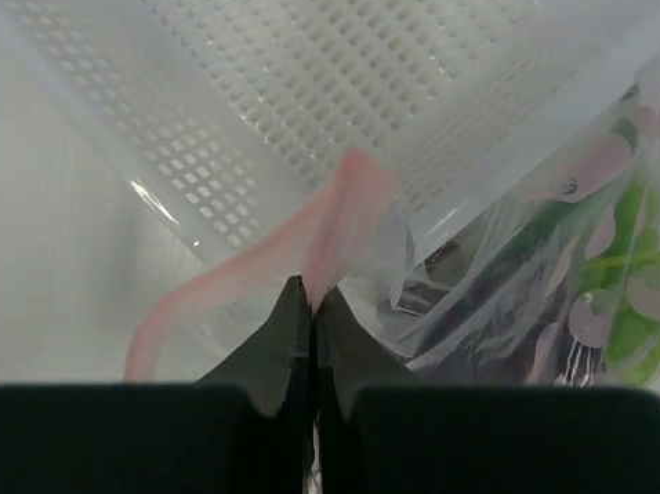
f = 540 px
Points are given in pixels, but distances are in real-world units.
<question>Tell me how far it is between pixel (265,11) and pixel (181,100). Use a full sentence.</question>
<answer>The real-world distance between pixel (265,11) and pixel (181,100) is approximately 77 mm.</answer>
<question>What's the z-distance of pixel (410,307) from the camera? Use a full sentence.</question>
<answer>From the viewpoint of this photo, pixel (410,307) is 351 mm away.</answer>
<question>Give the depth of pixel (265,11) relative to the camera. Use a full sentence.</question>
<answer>The distance between the camera and pixel (265,11) comes out to 333 mm.</answer>
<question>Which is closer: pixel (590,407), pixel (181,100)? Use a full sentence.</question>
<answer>Between pixel (590,407) and pixel (181,100), the one closer to the camera is pixel (590,407).</answer>
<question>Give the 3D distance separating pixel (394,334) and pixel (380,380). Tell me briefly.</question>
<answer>The 3D distance between pixel (394,334) and pixel (380,380) comes to 276 mm.</answer>
